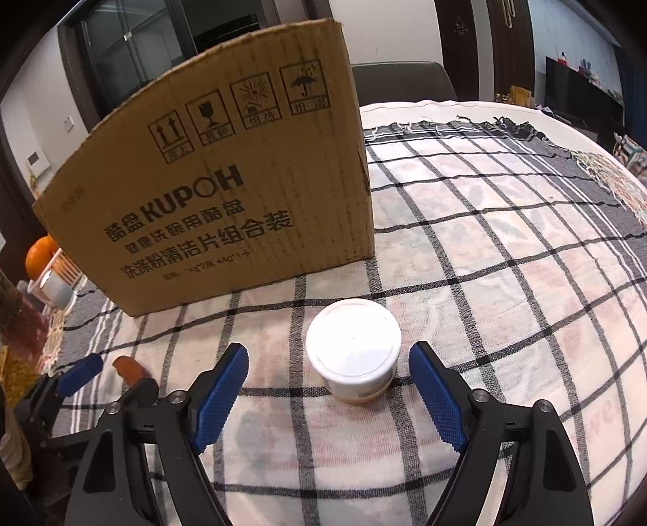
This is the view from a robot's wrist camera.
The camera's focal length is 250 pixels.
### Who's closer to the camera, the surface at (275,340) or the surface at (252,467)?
surface at (252,467)

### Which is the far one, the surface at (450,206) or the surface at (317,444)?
surface at (450,206)

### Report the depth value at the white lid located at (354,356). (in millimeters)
94

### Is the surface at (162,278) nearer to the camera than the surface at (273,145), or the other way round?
surface at (273,145)

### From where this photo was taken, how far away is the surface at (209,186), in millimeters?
109

